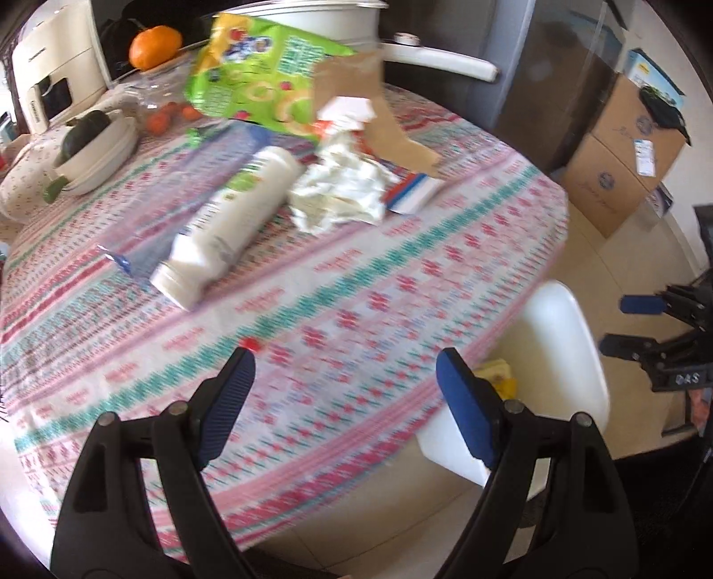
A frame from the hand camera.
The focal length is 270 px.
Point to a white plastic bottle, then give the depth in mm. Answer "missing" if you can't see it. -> (227, 227), 191 mm
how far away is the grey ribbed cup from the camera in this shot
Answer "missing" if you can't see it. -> missing
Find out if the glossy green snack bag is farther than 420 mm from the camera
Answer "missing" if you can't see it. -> No
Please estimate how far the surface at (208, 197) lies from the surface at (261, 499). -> Straight line: 282 mm.
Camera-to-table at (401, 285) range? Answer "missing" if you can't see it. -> 215 mm, roughly.
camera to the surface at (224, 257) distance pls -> The surface at (224, 257) sits about 194 mm away.
